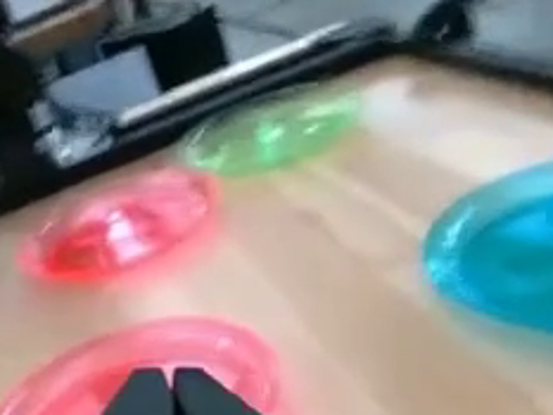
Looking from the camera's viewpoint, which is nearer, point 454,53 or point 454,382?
point 454,382

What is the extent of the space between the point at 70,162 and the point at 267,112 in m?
0.187

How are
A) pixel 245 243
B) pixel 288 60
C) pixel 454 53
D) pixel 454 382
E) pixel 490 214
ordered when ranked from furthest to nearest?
pixel 288 60 → pixel 454 53 → pixel 245 243 → pixel 490 214 → pixel 454 382

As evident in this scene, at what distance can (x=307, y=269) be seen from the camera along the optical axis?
0.465 meters

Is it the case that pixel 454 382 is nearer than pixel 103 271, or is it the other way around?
pixel 454 382

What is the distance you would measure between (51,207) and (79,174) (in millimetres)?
54

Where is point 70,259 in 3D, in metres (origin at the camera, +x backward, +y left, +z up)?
(-0.555, 0.152, -0.038)

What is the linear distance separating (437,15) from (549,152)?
28.0 cm

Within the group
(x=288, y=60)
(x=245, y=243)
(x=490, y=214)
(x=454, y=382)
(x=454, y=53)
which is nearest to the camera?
(x=454, y=382)

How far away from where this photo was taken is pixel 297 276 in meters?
0.458

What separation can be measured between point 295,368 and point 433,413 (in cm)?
7.2

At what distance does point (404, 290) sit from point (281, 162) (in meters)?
0.223

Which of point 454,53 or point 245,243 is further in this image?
point 454,53

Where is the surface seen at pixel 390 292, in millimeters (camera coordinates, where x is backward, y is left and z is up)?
(-420, -56, -45)

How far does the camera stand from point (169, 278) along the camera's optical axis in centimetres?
49.5

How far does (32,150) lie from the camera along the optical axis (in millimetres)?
700

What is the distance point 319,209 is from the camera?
0.528 m

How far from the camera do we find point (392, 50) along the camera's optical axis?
2.587 feet

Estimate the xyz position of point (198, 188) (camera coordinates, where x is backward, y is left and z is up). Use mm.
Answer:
(-612, 62, 15)

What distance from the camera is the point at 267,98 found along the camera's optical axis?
768mm

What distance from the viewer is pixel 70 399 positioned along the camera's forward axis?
393mm

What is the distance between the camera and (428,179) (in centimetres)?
53.0

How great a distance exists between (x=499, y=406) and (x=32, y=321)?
29.7 centimetres
